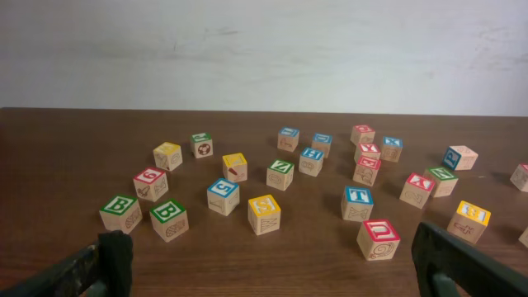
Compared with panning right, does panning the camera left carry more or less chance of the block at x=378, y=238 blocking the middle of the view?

less

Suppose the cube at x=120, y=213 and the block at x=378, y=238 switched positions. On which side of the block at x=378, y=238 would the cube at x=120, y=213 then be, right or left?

right

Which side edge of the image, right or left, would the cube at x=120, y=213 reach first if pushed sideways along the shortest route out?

left

